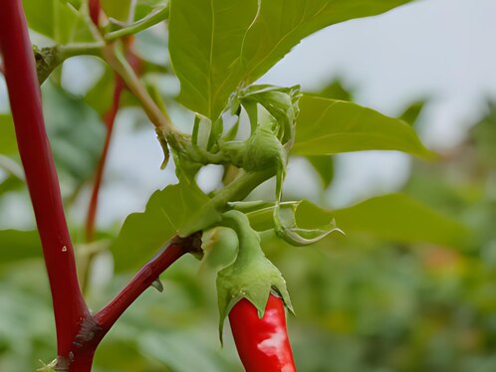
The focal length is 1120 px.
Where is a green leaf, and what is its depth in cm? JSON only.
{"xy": [388, 221], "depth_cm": 36.2}
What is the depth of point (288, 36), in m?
0.27
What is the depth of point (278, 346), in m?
0.27
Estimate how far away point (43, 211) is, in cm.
26.3
